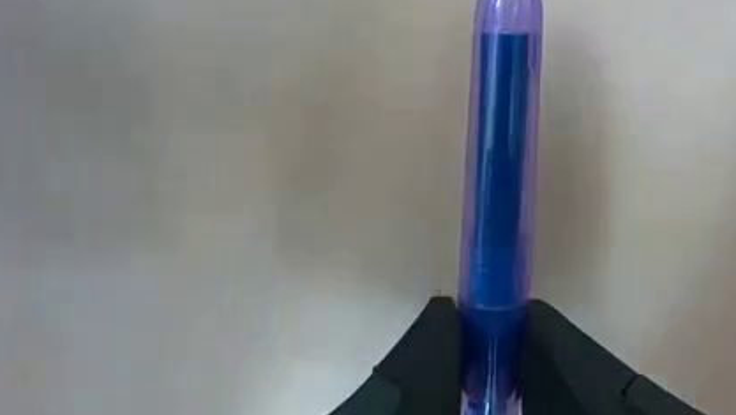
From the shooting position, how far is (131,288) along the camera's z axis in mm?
114

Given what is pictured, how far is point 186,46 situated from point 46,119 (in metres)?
0.028

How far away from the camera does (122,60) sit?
10.2 centimetres

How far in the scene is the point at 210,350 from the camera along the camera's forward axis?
0.380 feet

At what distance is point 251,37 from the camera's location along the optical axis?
0.098 meters

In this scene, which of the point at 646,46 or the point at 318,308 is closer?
the point at 646,46

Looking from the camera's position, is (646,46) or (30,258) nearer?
(646,46)

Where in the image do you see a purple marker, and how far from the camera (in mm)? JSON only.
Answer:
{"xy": [498, 156], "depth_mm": 82}

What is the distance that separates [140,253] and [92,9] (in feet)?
0.138

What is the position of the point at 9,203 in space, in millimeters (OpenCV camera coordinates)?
(-64, 0, 112)

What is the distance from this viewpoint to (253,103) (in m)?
0.101

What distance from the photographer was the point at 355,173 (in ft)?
0.334

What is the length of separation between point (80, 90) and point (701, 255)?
0.113 m

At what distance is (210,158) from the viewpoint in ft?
0.343

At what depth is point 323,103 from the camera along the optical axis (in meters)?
0.099

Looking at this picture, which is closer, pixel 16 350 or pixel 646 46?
pixel 646 46

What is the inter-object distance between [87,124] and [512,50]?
0.241 ft

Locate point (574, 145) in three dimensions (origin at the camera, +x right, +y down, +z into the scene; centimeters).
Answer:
(3.6, -1.1, 9.5)
